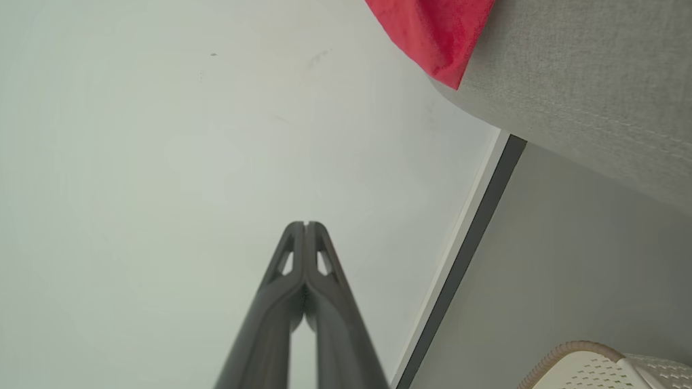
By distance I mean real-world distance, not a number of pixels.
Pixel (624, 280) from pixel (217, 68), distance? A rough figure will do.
About 676 millimetres apart.
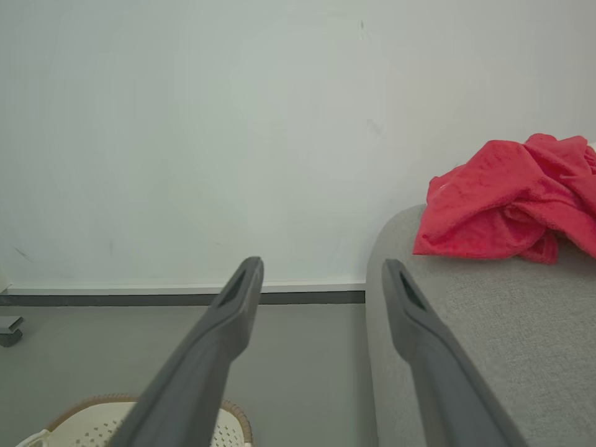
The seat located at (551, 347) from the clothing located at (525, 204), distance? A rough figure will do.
About 124 millimetres apart.
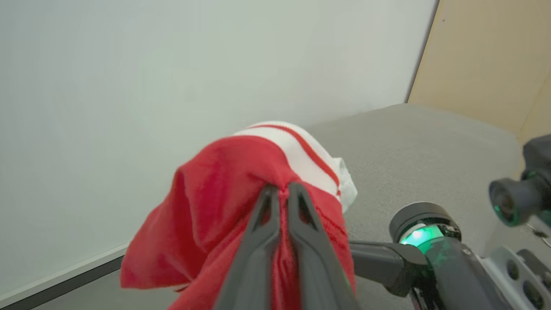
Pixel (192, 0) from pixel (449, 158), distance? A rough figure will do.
About 727 millimetres apart.
